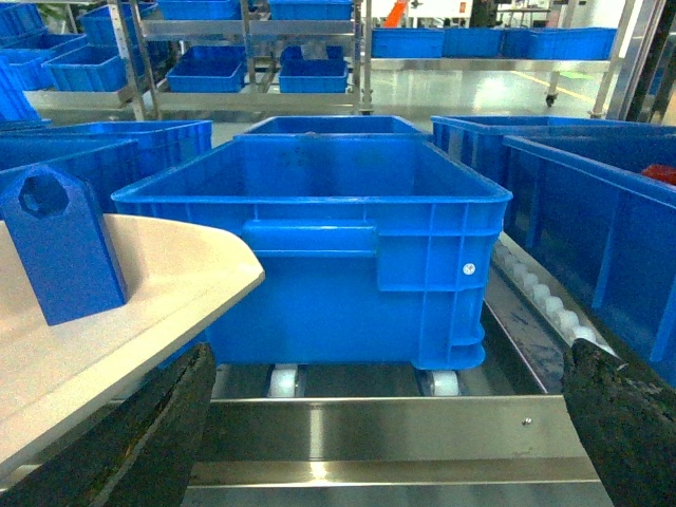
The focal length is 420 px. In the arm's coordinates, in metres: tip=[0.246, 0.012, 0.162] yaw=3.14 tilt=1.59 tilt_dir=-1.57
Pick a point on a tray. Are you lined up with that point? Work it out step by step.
Tray: at (160, 286)
Where the gripper would land if lowered straight down: below the image
Offset right in the image ≈ -0.144 m
Offset up in the image ≈ 0.180 m
Image right, in the arm's axes = (cos(yaw), sin(yaw)) = (cos(3.14), sin(3.14)) = (-1.000, 0.002)
Image up, in the arm's axes = (-sin(yaw), cos(yaw)) = (-0.002, -1.000)
Move = offset right × image right + offset up × image up = -0.144 × (-1.000, 0.002) + 0.180 × (-0.002, -1.000) = (0.144, -0.180) m
New position = tip + move = (0.246, 0.012) + (0.144, -0.180) = (0.390, -0.168) m
Length of the move = √(0.144² + (-0.180)²) = 0.231 m
Lined up (within 0.02 m)? 0.231 ≥ 0.02, so no
